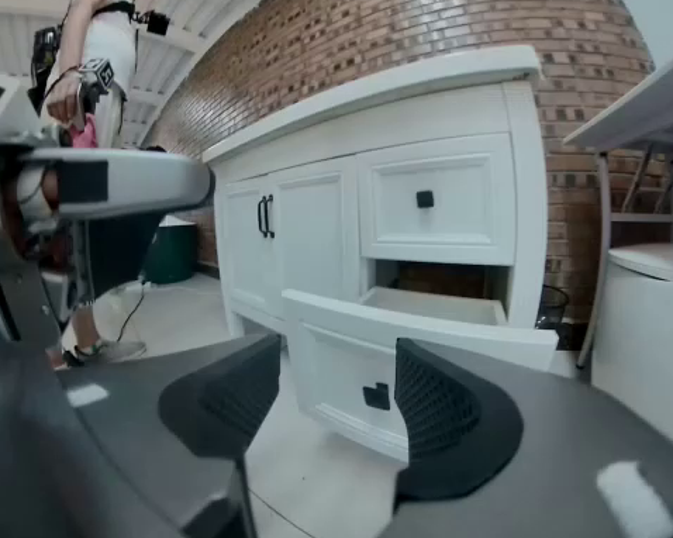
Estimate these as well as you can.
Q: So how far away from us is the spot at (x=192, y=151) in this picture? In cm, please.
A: 163 centimetres
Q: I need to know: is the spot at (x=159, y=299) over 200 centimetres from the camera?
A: no
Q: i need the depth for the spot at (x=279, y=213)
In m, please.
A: 0.54 metres
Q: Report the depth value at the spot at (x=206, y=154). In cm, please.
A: 63 centimetres
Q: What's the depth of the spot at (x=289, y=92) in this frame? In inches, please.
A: 36 inches
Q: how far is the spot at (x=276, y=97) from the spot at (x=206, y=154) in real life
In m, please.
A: 0.67 metres
